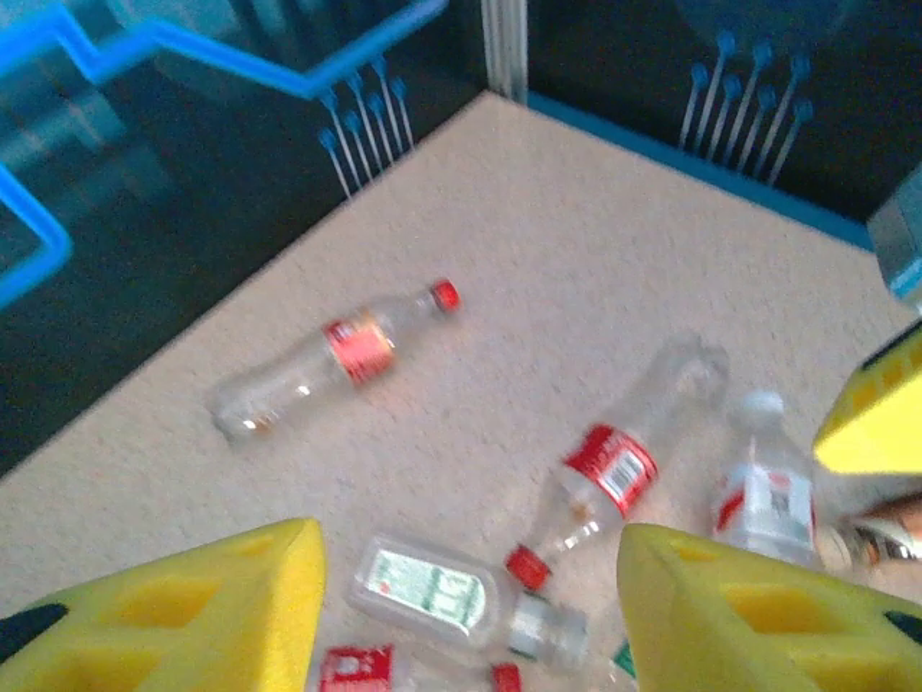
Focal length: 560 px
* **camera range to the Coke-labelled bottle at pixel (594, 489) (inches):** 16
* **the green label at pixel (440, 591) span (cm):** 8
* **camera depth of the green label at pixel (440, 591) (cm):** 37
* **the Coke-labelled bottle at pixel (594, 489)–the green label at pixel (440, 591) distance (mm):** 127
